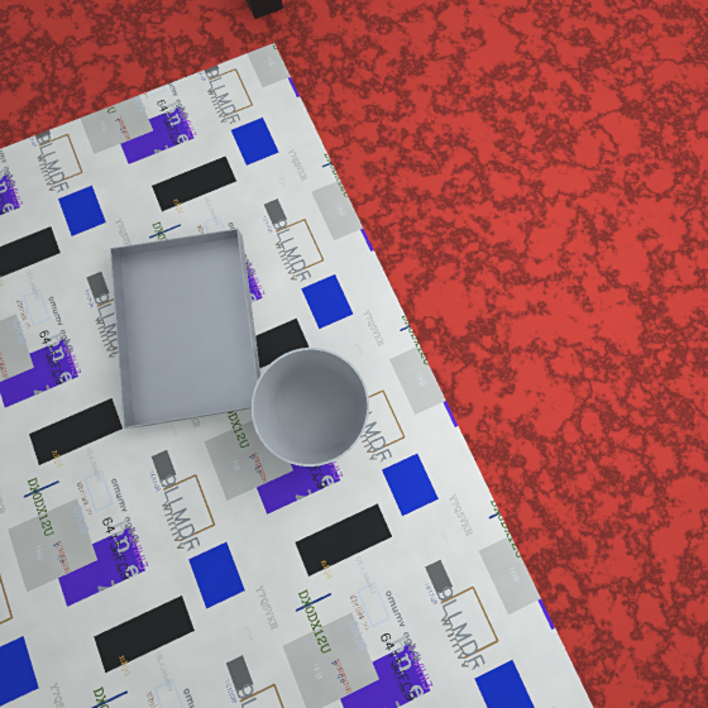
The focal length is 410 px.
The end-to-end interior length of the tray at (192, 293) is 26 cm.
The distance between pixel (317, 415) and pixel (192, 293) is 26 cm.
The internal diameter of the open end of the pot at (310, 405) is 14 cm.
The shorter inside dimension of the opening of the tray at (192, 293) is 18 cm.
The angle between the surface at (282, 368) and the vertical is 5 deg.
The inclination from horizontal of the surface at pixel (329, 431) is 0 deg.
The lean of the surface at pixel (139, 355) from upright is 90 deg.
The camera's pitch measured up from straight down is 9 deg.
